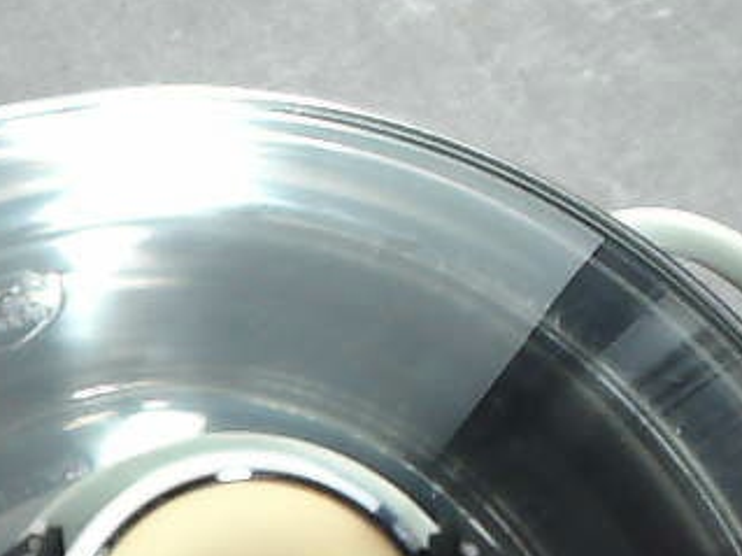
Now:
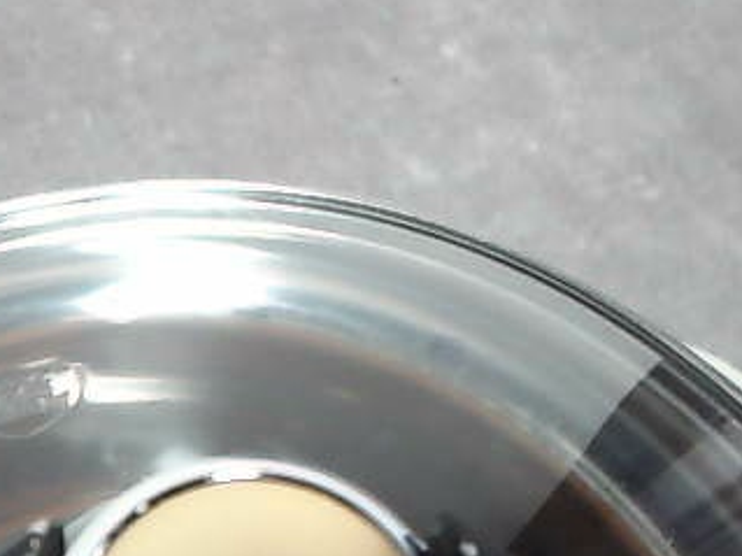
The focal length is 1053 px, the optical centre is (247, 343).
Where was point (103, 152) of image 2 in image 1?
[71, 2]
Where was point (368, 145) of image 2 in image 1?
out of view
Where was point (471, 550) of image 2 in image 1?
on the gripper
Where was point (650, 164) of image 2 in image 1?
out of view
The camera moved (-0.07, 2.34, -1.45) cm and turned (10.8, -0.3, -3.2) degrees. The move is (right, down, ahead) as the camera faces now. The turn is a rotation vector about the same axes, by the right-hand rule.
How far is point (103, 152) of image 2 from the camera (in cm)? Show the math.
In image 1: (71, 2)
Lens distortion: small
With the camera's turn undone = (71, 2) rotated by (-10.8, 0.3, 3.2) degrees = (97, 203)
Parallax in y = 203 - 152 = 51 px
Pixels from centre = 203 - 343 = -140 px
Depth = (focal length * move down - pixels from centre * move ahead) / parallax = (1053 * 2.34 - (-140) * (-1.45)) / 51 = (2464.02 - 203) / 51 = 2261.02 / 51 = 44.3 cm
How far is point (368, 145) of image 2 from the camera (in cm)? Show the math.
In image 1: out of view, so can't triangulate
Depth ~ 46.2 cm
